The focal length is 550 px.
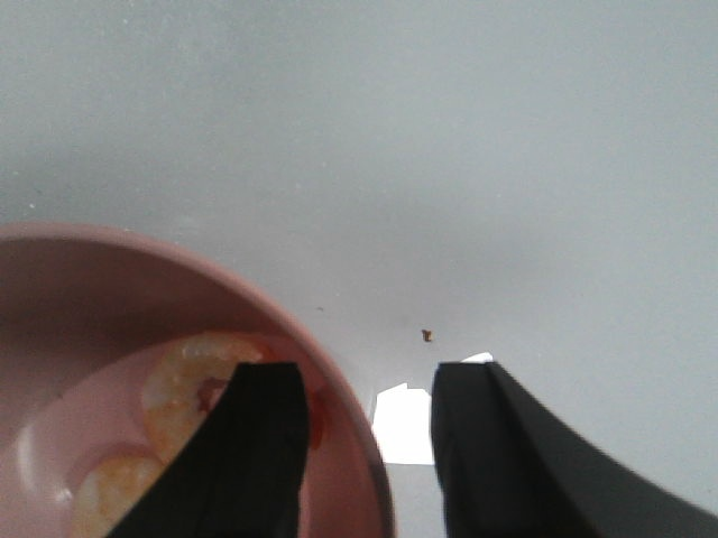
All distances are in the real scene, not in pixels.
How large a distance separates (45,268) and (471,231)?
0.389 ft

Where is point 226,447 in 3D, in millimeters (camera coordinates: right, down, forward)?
(-22, 32, 92)

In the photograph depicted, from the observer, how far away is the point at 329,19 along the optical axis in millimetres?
170

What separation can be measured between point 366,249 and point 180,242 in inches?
2.26

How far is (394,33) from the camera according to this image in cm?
17.1

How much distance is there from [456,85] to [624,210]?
0.066m

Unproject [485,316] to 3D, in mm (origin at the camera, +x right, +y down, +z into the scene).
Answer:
(41, 19, 175)

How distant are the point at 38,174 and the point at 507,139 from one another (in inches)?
5.68

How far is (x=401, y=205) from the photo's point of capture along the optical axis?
0.173 m

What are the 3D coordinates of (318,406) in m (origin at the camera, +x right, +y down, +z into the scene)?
(-0.011, 0.043, 0.158)

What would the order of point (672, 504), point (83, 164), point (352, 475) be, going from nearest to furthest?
point (672, 504)
point (352, 475)
point (83, 164)

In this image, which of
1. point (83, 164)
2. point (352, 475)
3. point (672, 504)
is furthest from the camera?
point (83, 164)

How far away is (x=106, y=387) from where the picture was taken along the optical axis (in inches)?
6.31

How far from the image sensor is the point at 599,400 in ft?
0.586

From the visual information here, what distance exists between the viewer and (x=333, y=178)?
0.564 ft

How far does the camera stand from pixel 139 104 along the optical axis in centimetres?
16.9

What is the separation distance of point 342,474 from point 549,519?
0.284 ft

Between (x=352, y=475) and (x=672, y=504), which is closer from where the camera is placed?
(x=672, y=504)

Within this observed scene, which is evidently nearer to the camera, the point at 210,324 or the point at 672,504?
the point at 672,504

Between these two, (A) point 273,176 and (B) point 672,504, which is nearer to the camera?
(B) point 672,504

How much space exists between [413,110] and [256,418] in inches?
4.32

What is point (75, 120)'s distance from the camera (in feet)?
0.553

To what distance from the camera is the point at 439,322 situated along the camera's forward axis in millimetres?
175
